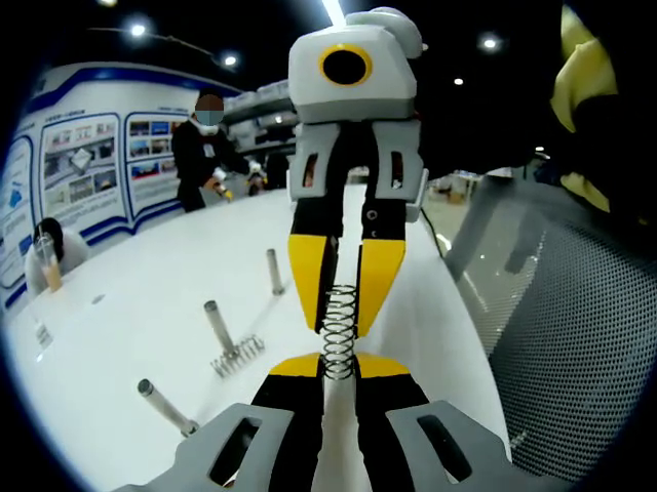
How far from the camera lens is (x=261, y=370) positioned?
156mm

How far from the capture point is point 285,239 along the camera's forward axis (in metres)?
0.466

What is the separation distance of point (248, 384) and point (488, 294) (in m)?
0.324

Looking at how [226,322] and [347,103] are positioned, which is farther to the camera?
[226,322]

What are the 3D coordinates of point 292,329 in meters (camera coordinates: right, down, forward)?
(-0.041, 0.078, 0.206)

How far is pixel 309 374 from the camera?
80 millimetres

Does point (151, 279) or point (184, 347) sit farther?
point (151, 279)

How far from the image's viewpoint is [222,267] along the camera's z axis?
13.70 inches

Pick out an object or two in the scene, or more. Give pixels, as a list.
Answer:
- spring (340,332)

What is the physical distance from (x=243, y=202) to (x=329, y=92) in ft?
3.733

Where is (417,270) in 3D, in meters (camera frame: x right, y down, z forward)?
(0.124, 0.027, 0.304)

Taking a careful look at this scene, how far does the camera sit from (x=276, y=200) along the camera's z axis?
102.9 centimetres

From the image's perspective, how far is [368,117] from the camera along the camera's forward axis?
0.117 metres

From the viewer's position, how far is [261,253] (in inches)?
15.58

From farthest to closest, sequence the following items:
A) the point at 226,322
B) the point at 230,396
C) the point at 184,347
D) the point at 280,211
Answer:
the point at 280,211 > the point at 226,322 > the point at 184,347 > the point at 230,396

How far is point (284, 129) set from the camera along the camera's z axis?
2.788 m

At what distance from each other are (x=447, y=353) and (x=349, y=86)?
0.696 ft

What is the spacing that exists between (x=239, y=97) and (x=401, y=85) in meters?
3.136
